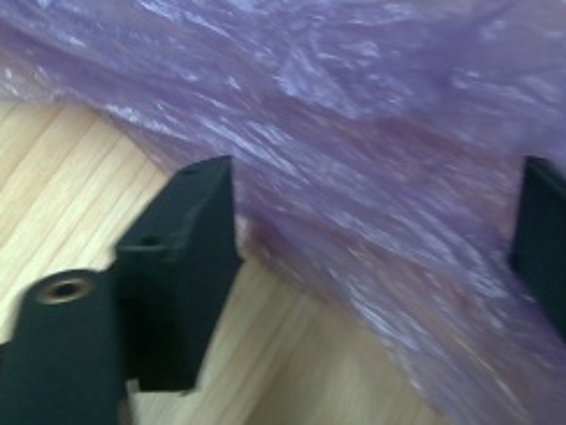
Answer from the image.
> Please tell me the depth of the spot at [12, 240] as seen from the camera. Report lengths in cm. Leave out the unit.
11.6
> Between the spot at [110, 52] and the spot at [557, 175], which is further from where the shot was taken?
spot at [110, 52]
> The spot at [54, 386] — depth (cm)? Leave out the unit.
5.4
